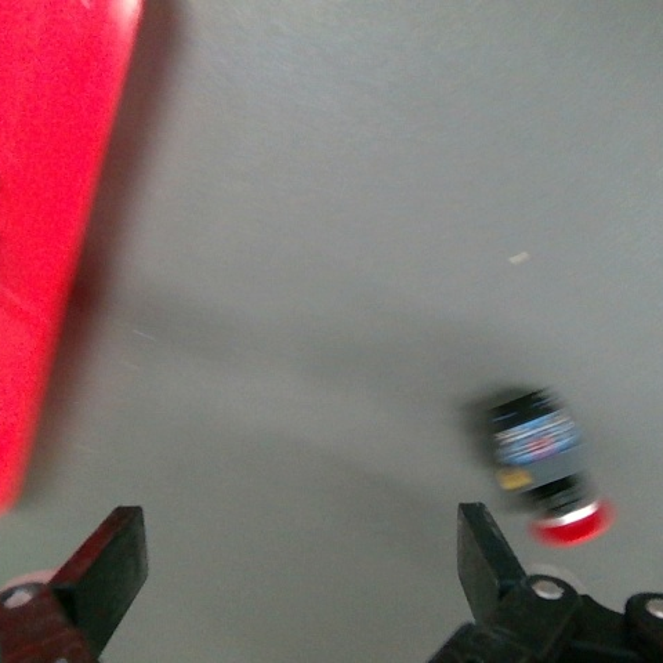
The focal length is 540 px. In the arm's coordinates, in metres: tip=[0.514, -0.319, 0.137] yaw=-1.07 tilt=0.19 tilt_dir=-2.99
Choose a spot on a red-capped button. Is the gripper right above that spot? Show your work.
Red-capped button: at (542, 463)
Going straight down, the gripper lands at: (335, 381)
Gap right in the image ≈ 0.108 m
Gap up in the image ≈ -0.035 m
Image right, in the arm's axes = (cos(yaw), sin(yaw)) = (cos(-1.07), sin(-1.07)) = (0.480, -0.877)
Image up, in the arm's axes = (-sin(yaw), cos(yaw)) = (0.877, 0.480)
Move = gap right × image right + gap up × image up = 0.108 × (0.480, -0.877) + (-0.035) × (0.877, 0.480) = (0.021, -0.112) m
Target = tip + move = (0.514, -0.319) + (0.021, -0.112) = (0.535, -0.431) m
Distance to move = √(0.021² + (-0.112)²) = 0.114 m
Lined up (within 0.02 m)? 0.114 ≥ 0.02, so no
